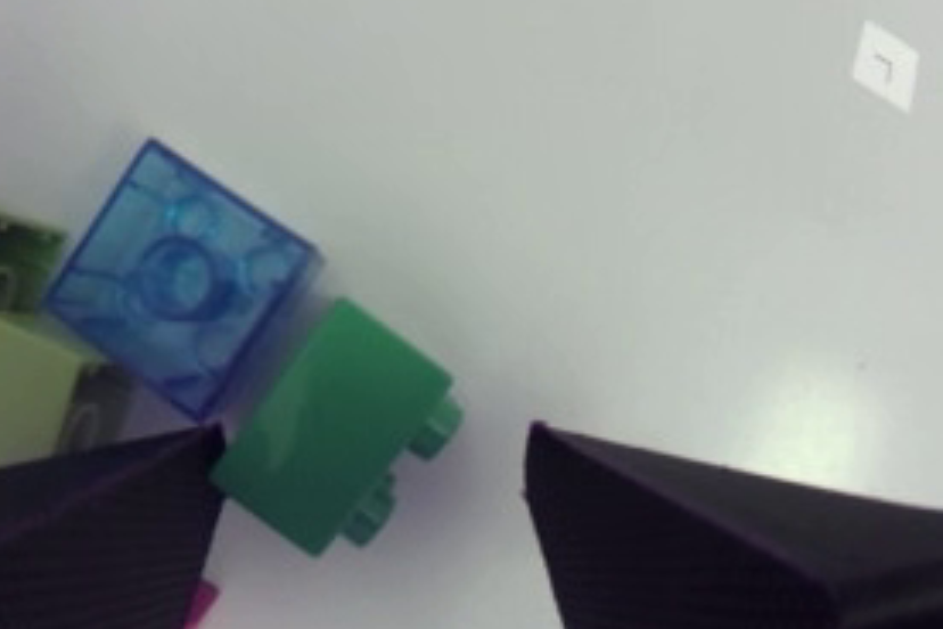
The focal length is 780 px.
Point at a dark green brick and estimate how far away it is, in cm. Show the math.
Location: (343, 425)
Opposite edges: (270, 527), (407, 344)
Size in pixels = sqrt((407 - 270)^2 + (527 - 344)^2) = 229 px
Actual size ≈ 3.3 cm
Distance from the camera = focal length * actual size / size in pixels = 780 * 3.3 / 229 = 11.2 cm
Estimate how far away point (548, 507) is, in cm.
11.0
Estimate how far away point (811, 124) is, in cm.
13.6
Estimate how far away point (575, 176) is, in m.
0.135
